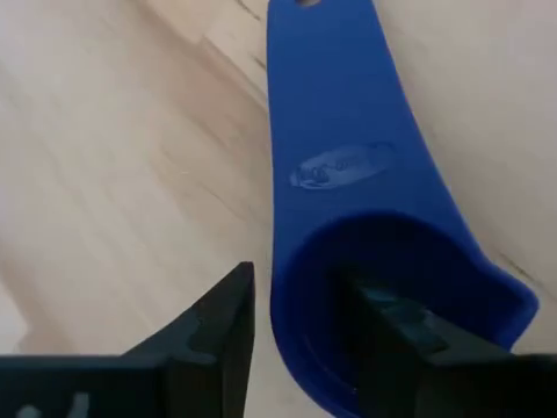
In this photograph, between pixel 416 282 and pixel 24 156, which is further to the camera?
pixel 24 156

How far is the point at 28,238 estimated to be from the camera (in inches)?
6.33

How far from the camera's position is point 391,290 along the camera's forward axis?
86 millimetres

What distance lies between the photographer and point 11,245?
0.542 feet

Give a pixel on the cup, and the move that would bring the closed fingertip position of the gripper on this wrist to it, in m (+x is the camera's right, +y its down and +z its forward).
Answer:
[370,221], offset (0.018, -0.016, -0.012)

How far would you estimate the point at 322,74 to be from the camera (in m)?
0.108

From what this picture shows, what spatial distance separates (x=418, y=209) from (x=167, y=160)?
8.6 centimetres

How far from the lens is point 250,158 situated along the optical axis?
0.123 m

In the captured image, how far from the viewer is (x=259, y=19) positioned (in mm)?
122

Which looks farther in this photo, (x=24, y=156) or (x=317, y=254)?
(x=24, y=156)

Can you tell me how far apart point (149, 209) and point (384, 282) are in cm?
8.8

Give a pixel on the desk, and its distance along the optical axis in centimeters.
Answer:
(69, 151), 15.2 centimeters

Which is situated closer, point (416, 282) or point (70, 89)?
point (416, 282)

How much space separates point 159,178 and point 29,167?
0.071m

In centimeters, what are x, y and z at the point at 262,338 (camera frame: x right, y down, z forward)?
(-0.5, 4.2, 12.0)

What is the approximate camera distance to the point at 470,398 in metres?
0.050

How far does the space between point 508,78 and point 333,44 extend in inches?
1.84

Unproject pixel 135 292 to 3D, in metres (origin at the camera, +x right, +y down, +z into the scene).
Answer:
(-0.054, 0.031, 0.139)

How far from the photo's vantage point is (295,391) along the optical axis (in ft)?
0.382
